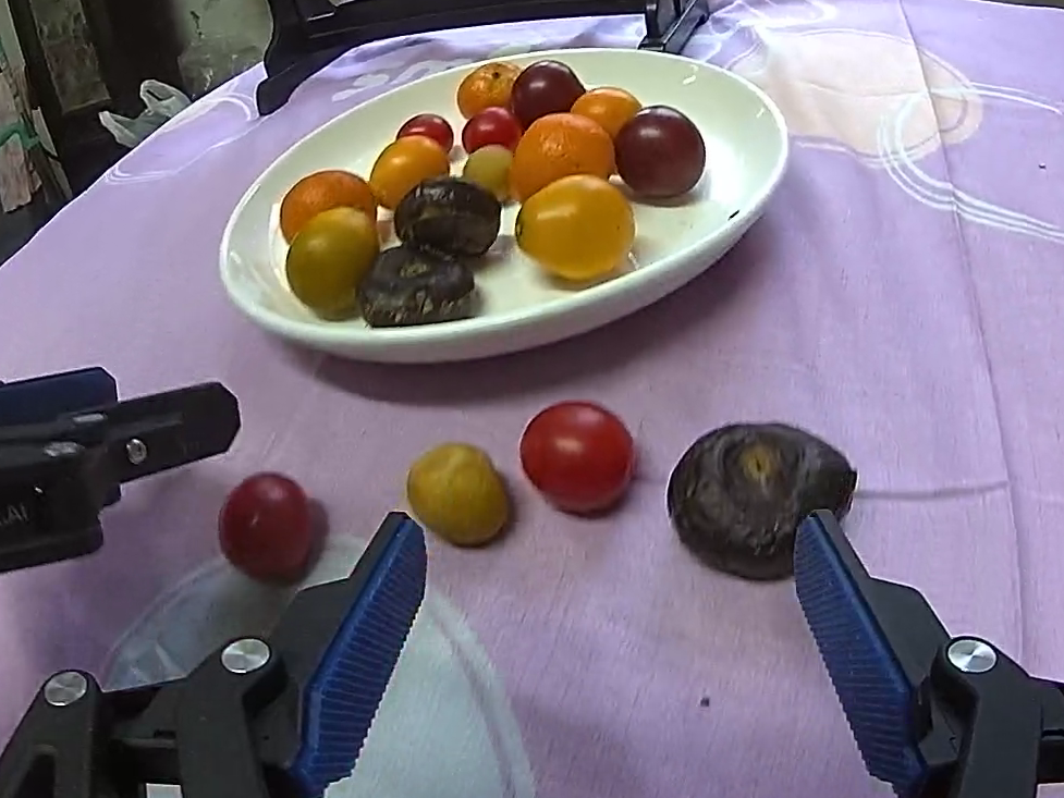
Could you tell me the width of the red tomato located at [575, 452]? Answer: The true width of the red tomato located at [575, 452] is 3.1 cm.
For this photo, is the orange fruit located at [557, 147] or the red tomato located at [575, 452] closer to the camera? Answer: Looking at the orange fruit located at [557, 147] and the red tomato located at [575, 452], what sits nearer the lens is the red tomato.
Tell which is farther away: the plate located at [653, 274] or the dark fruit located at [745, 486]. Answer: Comparing how far the plate located at [653, 274] and the dark fruit located at [745, 486] are from the camera, the farther is the plate.
